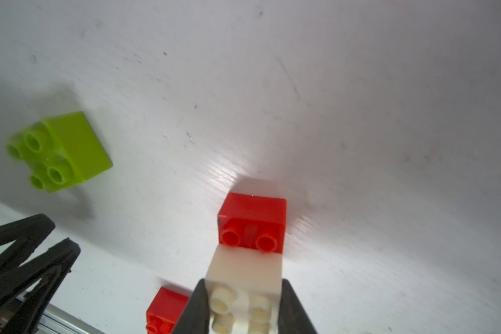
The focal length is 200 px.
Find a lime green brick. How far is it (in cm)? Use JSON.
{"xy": [57, 146], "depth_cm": 8.7}
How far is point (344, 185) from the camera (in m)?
0.082
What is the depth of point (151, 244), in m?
0.121
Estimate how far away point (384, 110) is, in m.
0.067
